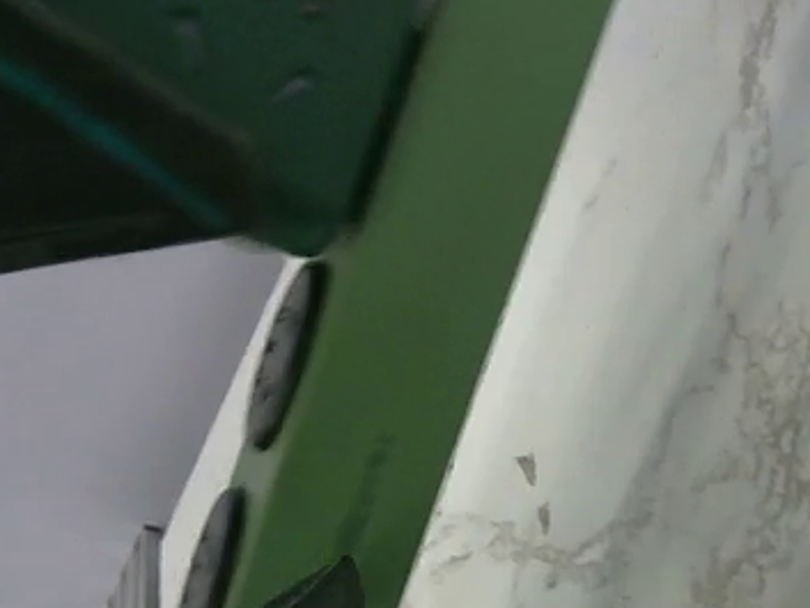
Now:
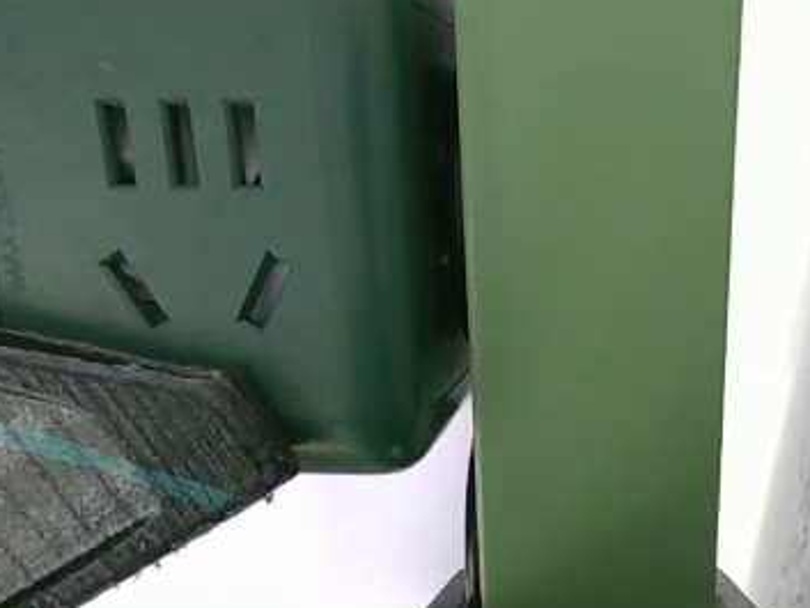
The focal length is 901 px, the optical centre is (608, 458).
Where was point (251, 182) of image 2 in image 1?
moved
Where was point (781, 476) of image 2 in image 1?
[640, 411]
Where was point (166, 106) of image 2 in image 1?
moved
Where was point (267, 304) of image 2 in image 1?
moved
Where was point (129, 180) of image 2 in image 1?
moved
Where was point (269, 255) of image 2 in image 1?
moved
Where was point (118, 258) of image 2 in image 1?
moved
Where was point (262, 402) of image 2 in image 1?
moved
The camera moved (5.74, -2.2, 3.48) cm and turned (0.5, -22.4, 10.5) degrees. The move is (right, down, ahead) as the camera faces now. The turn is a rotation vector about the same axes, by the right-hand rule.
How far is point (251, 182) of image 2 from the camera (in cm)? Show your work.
In image 1: it moved, so can't triangulate
Estimated depth ≈ 8.8 cm
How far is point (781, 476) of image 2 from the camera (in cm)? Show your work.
In image 1: (640, 411)
Lens distortion: small
Corrected for the turn = (640, 411) rotated by (-0.5, 22.4, -10.5) degrees = (1005, 375)
Disparity in x = 1005 - 781 = 224 px
Pixels from centre = 1005 - 608 = 397 px
Depth = (focal length · move right - pixels from centre · move ahead) / disparity = (901 · 5.74 - 397 · 3.48) / 224 = (5171.74 - 1381.56) / 224 = 3790.18 / 224 = 16.9 cm
